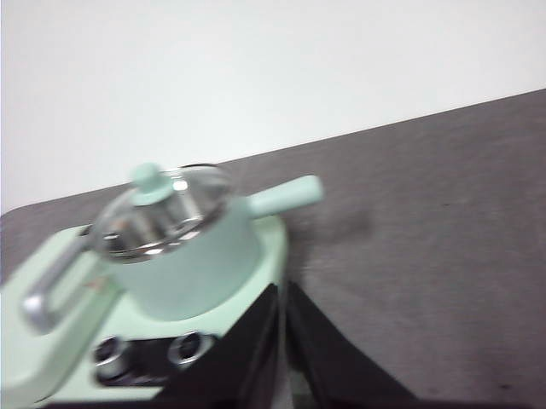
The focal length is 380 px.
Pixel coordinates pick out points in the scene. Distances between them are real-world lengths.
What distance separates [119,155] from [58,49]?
236mm

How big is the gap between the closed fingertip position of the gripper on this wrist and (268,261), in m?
0.295

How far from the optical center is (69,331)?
0.373 meters

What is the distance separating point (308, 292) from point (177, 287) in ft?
0.495

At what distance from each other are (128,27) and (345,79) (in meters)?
0.412

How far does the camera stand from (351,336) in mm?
372

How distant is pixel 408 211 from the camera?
1.653 ft

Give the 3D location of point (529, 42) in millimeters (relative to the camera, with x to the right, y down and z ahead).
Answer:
(407, -263, 627)

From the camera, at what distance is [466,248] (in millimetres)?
421

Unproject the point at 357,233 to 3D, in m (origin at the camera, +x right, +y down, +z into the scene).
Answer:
(0.100, 0.039, 0.498)

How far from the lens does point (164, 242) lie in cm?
33.9

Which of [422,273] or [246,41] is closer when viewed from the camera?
[422,273]

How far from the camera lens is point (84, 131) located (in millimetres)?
848

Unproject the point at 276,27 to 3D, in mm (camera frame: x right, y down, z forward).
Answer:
(-5, -309, 678)

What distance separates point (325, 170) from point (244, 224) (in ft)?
1.007

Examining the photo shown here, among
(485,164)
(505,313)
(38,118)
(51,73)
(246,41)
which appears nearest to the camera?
(505,313)

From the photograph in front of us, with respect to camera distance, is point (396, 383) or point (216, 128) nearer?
point (396, 383)

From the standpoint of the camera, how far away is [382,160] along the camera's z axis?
2.077 ft

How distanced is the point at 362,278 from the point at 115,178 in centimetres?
69.0

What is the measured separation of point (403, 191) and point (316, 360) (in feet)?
1.640

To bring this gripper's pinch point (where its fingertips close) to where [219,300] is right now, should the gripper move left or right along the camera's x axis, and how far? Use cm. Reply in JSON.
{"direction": "left", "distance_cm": 6.0}

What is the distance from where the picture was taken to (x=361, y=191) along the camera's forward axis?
579 mm

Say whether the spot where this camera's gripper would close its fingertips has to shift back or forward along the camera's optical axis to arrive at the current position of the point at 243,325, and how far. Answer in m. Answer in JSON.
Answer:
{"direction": "back", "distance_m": 0.030}

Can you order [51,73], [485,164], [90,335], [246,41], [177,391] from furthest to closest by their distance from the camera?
[51,73], [246,41], [485,164], [90,335], [177,391]

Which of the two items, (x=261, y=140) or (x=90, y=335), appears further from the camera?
(x=261, y=140)

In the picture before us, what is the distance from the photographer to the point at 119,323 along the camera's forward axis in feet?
1.318

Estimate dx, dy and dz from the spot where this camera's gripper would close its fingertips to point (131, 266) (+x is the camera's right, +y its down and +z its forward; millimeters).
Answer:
(-134, 27, 224)
